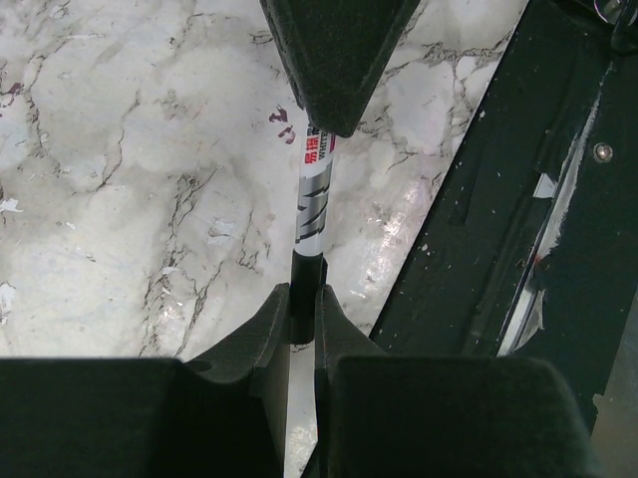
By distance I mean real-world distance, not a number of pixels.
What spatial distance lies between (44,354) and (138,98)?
0.416 feet

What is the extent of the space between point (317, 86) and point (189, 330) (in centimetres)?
12.8

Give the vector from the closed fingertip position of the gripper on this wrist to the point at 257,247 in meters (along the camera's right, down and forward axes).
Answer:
(-0.025, -0.017, 0.041)

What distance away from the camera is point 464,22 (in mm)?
231

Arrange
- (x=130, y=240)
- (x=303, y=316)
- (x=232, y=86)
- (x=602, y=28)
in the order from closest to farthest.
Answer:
1. (x=303, y=316)
2. (x=130, y=240)
3. (x=232, y=86)
4. (x=602, y=28)

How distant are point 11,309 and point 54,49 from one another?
5.00 inches

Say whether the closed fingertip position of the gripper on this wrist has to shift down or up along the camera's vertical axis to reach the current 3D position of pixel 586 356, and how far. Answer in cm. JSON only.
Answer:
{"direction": "down", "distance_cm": 4.0}

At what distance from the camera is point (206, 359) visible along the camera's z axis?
3.08 inches

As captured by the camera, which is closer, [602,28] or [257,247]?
[257,247]

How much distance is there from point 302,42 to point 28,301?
0.540ft

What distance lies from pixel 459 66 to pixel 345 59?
0.523 feet

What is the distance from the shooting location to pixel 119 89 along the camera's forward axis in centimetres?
19.3

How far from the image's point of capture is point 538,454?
0.029 metres

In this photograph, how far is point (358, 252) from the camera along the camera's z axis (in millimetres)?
197

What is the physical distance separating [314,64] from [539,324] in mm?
179

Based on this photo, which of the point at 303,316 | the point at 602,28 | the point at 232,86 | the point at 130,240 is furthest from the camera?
the point at 602,28

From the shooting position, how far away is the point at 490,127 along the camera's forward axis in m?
0.222

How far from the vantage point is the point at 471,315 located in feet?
0.659

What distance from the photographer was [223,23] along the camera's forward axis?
0.680 feet

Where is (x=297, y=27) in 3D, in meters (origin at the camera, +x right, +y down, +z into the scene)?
(-0.006, -0.051, 0.091)

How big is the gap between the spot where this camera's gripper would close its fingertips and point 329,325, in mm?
49

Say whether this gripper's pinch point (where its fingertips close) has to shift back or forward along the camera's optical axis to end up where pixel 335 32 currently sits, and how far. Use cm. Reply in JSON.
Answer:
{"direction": "back", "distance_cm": 5.6}

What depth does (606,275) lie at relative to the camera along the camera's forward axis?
0.214m

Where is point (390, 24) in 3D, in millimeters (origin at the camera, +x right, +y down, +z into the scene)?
(16, -53, 94)

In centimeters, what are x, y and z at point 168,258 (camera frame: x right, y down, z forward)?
(-7.2, 0.7, 18.3)
